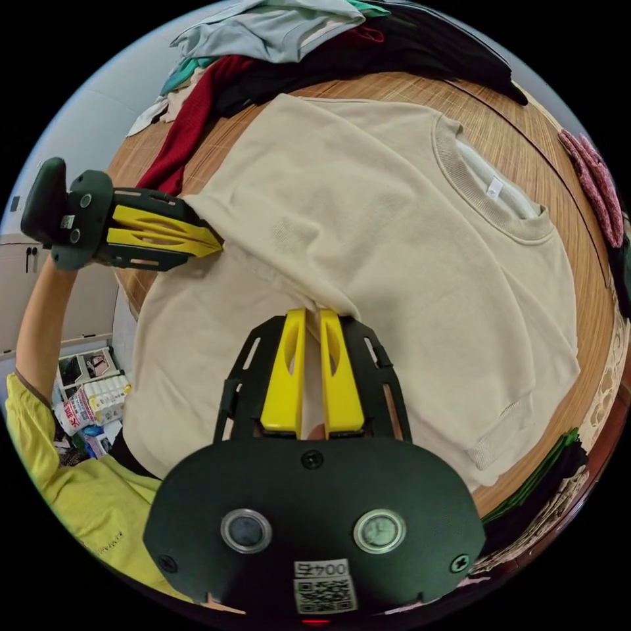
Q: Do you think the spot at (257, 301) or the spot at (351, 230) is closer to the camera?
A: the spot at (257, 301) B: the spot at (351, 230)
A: B
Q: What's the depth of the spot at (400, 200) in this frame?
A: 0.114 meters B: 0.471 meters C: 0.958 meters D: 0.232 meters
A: A
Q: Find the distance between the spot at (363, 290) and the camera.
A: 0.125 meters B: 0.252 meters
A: A
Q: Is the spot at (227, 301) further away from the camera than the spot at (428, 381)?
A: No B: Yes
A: B
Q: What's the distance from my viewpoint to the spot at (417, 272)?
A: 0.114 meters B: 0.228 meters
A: A
